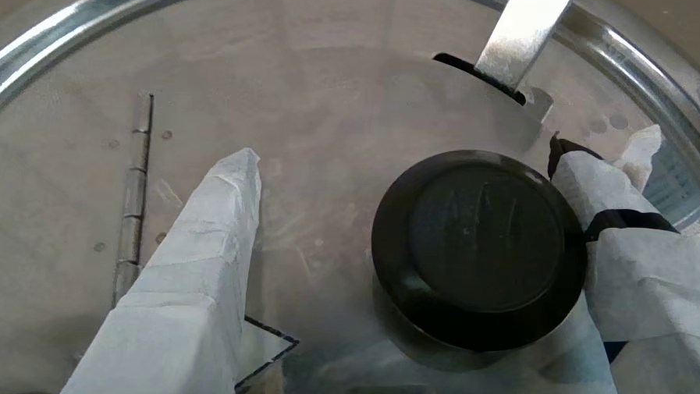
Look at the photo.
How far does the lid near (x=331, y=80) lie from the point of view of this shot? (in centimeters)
15.6 centimeters
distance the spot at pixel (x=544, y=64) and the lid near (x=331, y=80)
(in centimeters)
6.7 centimeters
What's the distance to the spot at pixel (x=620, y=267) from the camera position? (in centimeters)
8.9 centimeters
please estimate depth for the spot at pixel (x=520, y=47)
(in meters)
0.138 meters
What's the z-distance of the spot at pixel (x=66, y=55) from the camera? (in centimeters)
16.2 centimeters
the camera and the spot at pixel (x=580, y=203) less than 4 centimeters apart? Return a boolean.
False
